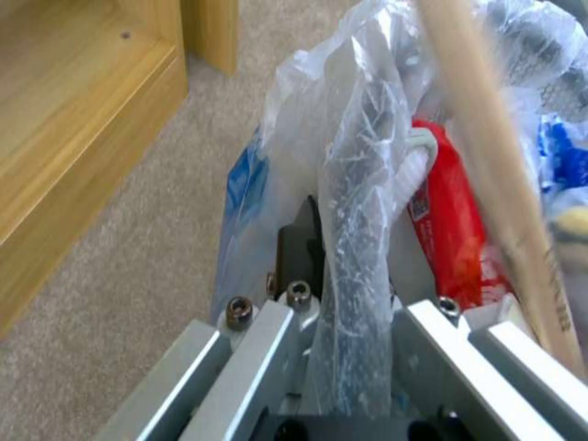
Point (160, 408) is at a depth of 2.6 inches.
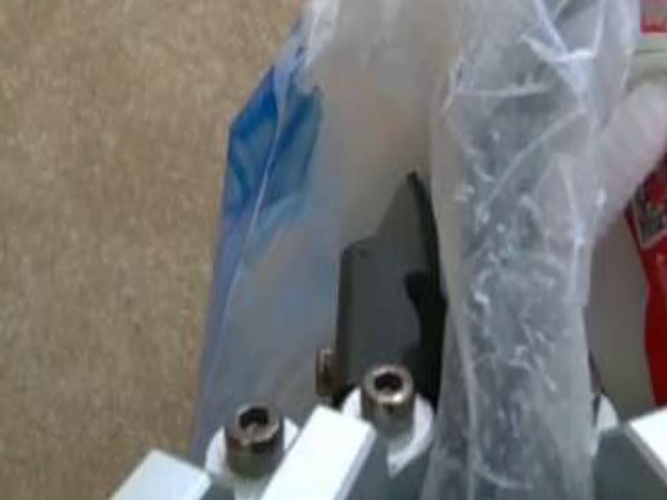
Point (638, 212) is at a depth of 6.6 inches.
